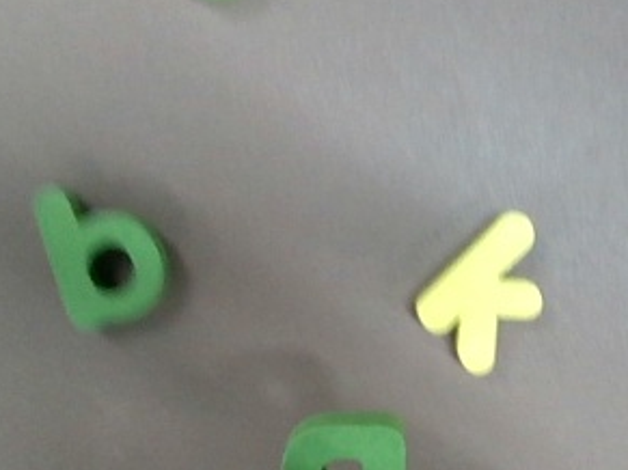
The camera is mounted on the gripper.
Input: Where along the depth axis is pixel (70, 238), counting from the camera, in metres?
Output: about 0.192 m
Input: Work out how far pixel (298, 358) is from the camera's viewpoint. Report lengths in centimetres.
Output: about 19.7 cm
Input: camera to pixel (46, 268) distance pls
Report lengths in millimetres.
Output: about 199 mm
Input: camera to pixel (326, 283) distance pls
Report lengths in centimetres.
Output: about 19.5 cm
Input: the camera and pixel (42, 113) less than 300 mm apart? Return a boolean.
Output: true
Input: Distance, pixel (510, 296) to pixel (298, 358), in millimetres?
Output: about 51 mm
